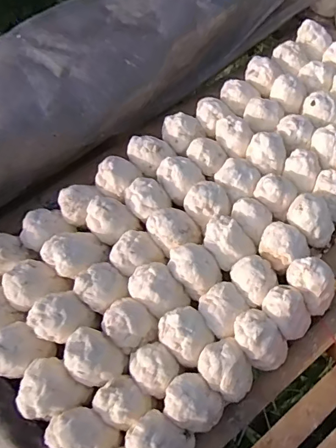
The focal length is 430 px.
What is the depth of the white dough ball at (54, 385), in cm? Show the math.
Endpoints: (18, 390), (93, 390)
Real span ~ 10.3 cm
Span in pixels = 93 - 18 = 75 px
Depth = focal length * real span / span in pixels = 430 * 10.3 / 75 = 59.1 cm
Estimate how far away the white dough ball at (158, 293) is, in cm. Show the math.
Endpoints: (137, 267), (171, 310)
Real span ~ 8.4 cm
Span in pixels = sqrt((171 - 137)**2 + (310 - 267)**2) = 55 px
Depth = focal length * real span / span in pixels = 430 * 8.4 / 55 = 65.7 cm
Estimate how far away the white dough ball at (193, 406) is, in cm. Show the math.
Endpoints: (170, 382), (214, 426)
Real span ~ 8.6 cm
Span in pixels = sqrt((214 - 170)**2 + (426 - 382)**2) = 62 px
Depth = focal length * real span / span in pixels = 430 * 8.6 / 62 = 59.6 cm
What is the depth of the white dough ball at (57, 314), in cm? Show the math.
Endpoints: (33, 331), (84, 304)
Real span ~ 8.5 cm
Span in pixels = sqrt((84 - 33)**2 + (331 - 304)**2) = 58 px
Depth = focal length * real span / span in pixels = 430 * 8.5 / 58 = 63.0 cm
